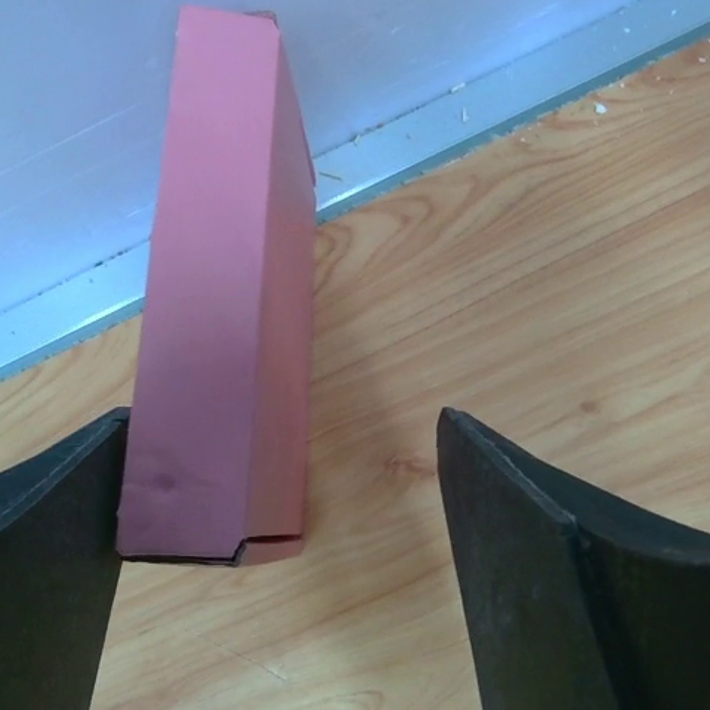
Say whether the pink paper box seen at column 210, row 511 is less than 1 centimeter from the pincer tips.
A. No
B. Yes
A. No
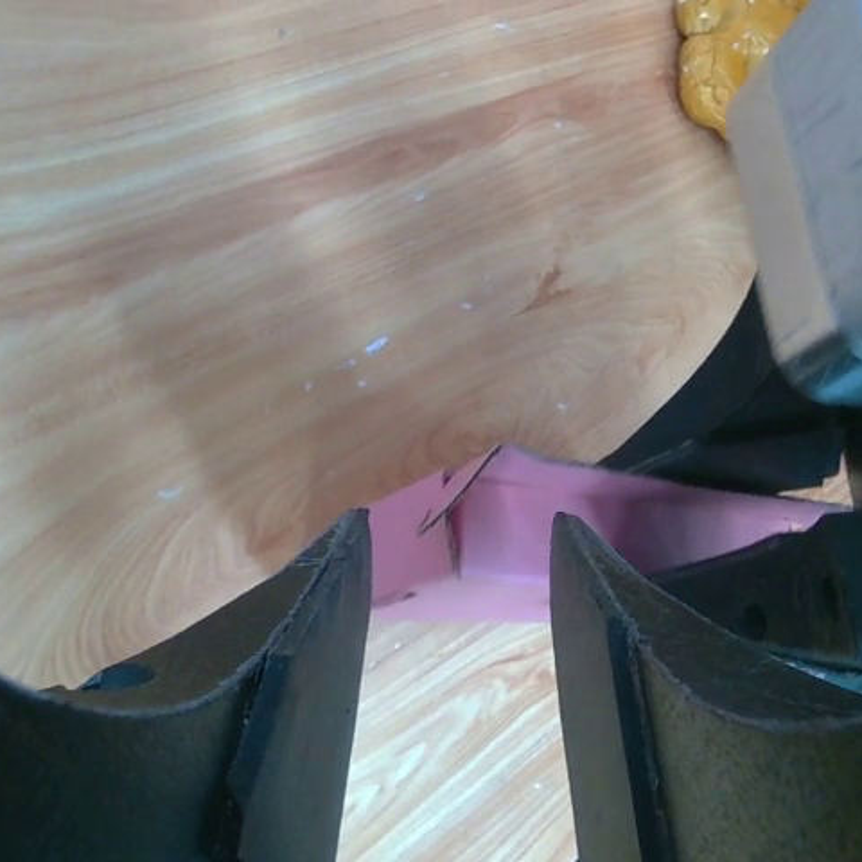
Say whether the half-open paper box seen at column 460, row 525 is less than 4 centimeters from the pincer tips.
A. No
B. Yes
B. Yes
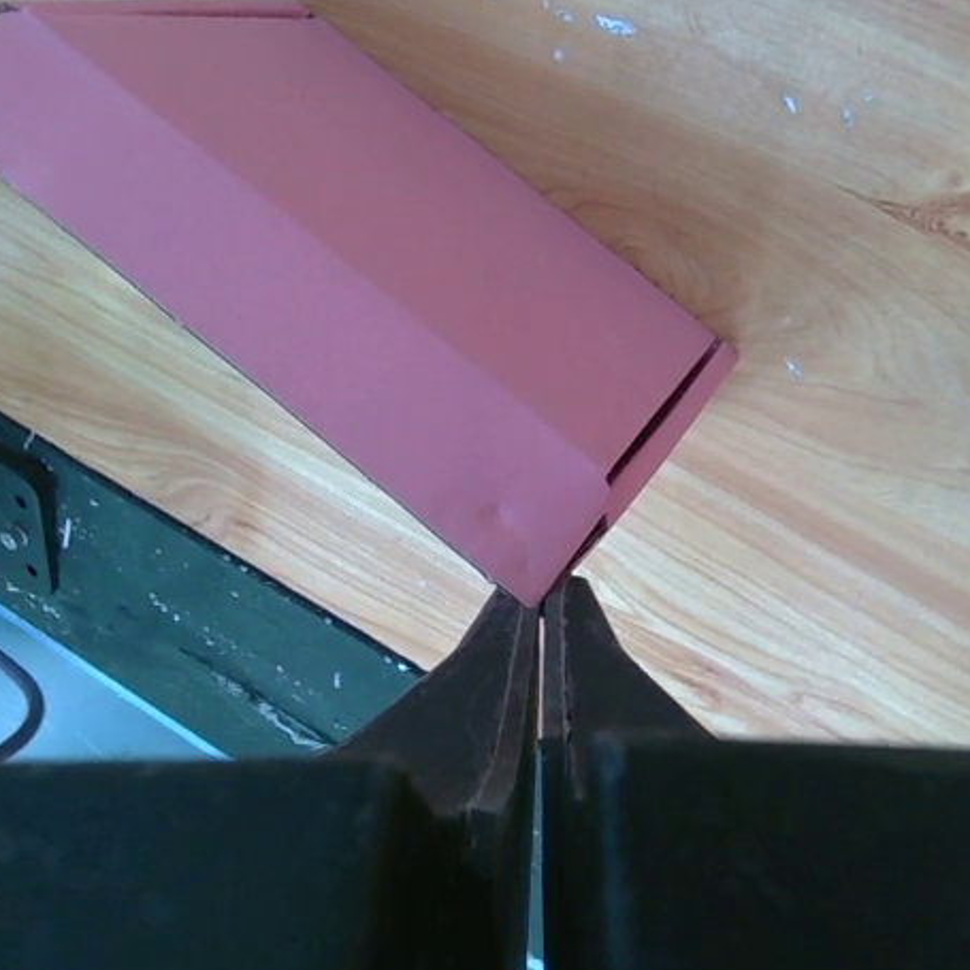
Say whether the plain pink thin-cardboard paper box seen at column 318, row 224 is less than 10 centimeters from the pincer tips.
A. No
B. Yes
B. Yes
